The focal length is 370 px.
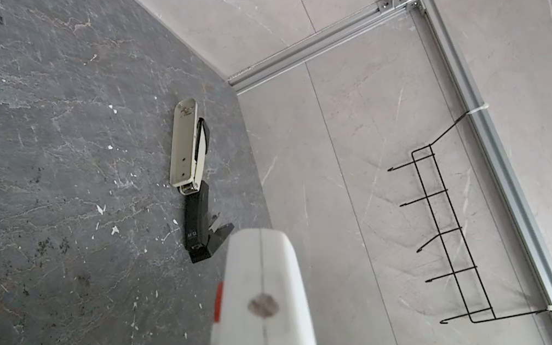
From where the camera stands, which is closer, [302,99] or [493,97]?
[493,97]

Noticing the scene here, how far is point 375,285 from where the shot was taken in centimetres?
80.1

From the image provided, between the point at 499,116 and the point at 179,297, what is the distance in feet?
2.320

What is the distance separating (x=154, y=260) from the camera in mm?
404

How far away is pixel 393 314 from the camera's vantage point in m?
0.781

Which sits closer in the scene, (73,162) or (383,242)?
(73,162)

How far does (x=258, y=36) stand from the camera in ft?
2.720

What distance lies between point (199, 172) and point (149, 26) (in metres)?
0.249

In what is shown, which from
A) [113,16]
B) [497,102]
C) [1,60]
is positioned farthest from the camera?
[497,102]

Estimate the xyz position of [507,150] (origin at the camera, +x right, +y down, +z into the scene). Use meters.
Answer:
(0.459, -0.038, 0.762)

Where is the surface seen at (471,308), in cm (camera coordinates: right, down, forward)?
(38.4, 25.2, 73.8)

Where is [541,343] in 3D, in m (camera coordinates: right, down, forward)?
(0.488, 0.296, 0.694)

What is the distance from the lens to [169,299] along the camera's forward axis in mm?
407

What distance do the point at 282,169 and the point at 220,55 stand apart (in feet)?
0.941

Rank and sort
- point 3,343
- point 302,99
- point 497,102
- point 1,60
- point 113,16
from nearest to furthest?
point 3,343
point 1,60
point 113,16
point 497,102
point 302,99

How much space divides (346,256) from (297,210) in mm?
151

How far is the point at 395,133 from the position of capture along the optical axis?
838 millimetres

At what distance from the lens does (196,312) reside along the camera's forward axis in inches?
17.56

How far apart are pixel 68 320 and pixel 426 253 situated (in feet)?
2.270

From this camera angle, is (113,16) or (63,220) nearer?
(63,220)

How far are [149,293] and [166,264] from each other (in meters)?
0.049

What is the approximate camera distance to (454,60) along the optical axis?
31.19 inches

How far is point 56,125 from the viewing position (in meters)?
0.336
